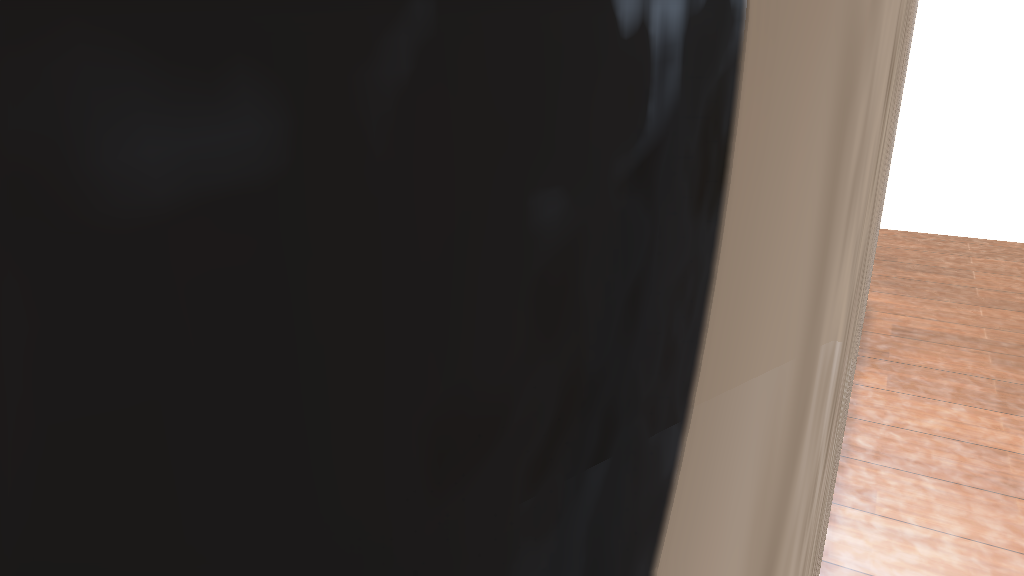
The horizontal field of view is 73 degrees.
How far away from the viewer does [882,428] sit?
2227 mm

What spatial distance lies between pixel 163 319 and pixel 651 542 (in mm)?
257

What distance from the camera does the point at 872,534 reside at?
1791 millimetres

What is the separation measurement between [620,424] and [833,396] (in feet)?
0.240

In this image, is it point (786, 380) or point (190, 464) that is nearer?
point (786, 380)

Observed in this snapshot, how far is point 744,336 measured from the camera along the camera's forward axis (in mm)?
26

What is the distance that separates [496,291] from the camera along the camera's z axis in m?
0.135

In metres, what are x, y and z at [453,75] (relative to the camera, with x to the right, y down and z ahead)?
(-0.009, -0.034, 0.111)

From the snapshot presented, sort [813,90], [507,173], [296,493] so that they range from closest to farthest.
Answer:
[813,90]
[296,493]
[507,173]

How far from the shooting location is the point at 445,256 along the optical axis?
0.385ft

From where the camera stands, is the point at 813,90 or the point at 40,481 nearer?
the point at 813,90

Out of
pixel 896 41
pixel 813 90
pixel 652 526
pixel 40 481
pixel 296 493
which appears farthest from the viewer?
pixel 652 526

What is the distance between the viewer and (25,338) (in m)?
0.060

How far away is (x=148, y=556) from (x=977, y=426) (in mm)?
2664

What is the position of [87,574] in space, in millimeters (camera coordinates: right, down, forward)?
(-42, 28, 69)

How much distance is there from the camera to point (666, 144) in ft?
0.725

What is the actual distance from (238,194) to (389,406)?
4.5 centimetres

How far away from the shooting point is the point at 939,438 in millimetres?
2167

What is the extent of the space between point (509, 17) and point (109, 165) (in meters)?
0.079

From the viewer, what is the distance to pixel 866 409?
91.84 inches

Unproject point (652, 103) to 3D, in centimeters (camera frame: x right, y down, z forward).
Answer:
(4.1, -5.4, 20.2)

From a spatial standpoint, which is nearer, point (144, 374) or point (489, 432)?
point (144, 374)
